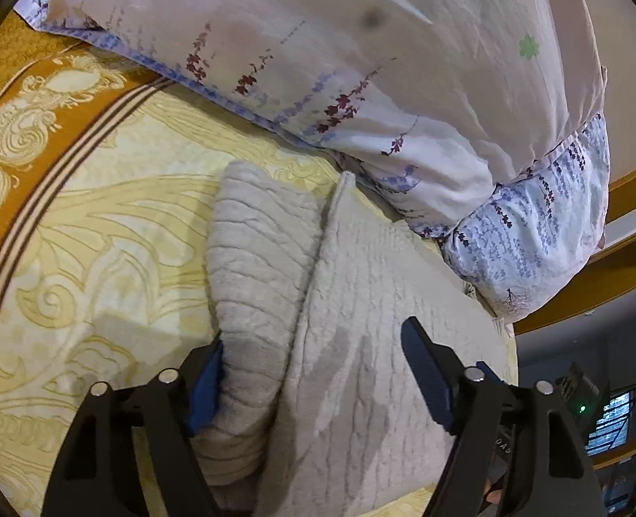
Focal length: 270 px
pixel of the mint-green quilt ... not in the image
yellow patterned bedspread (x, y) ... (x=109, y=233)
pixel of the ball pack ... not visible
